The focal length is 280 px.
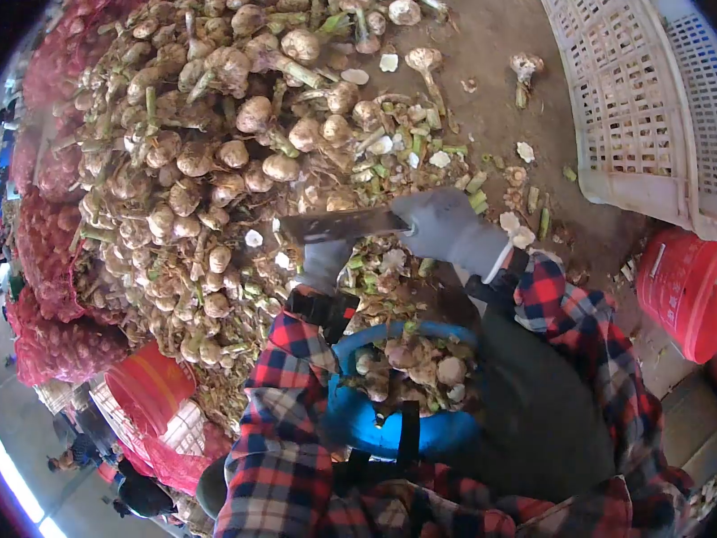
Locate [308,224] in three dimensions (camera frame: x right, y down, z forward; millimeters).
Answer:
(-46, -41, 251)

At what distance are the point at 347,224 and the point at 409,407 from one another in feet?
1.125

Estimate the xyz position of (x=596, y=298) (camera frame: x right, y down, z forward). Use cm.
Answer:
(24.9, 3.1, 20.8)

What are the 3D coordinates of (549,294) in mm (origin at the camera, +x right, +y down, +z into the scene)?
(185, 25, 219)

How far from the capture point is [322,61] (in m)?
0.388

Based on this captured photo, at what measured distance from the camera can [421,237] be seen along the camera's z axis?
0.282 metres

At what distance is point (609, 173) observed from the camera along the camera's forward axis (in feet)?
0.876

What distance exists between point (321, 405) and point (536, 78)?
2.117ft

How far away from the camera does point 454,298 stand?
487mm

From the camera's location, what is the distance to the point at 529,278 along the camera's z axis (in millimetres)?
231

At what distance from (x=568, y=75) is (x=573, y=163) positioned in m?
0.178

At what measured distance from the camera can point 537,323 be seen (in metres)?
0.239

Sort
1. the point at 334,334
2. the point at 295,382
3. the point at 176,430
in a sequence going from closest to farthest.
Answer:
1. the point at 295,382
2. the point at 334,334
3. the point at 176,430

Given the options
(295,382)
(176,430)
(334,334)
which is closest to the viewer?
(295,382)

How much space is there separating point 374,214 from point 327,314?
13.4 centimetres

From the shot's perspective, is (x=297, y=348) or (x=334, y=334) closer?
(x=297, y=348)

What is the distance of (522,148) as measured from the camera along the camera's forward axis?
14.65 inches

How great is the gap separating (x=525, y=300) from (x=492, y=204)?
239mm

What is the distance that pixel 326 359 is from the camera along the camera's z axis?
0.981 feet

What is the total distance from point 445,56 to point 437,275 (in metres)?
0.405

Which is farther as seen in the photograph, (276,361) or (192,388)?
(192,388)

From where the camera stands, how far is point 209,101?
0.348m
